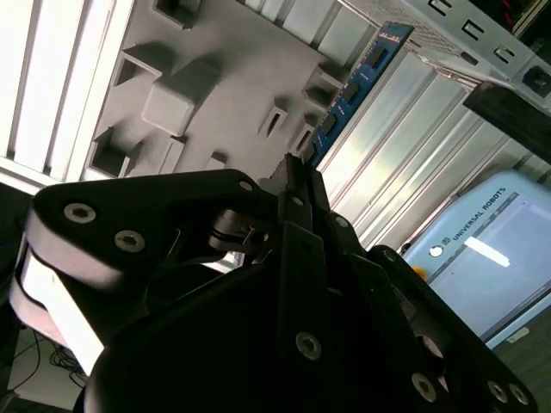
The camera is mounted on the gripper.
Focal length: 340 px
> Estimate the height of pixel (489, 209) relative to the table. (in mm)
32 mm.
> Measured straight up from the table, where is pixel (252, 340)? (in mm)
310 mm.
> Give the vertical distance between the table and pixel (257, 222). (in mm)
263 mm.
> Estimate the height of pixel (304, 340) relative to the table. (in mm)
311 mm.
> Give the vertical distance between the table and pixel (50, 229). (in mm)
299 mm.
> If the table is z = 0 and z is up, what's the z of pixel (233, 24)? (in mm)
0 mm.
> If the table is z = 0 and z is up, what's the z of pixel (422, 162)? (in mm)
0 mm.
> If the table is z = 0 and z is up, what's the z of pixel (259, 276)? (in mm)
291 mm.
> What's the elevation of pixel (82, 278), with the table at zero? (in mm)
303 mm.
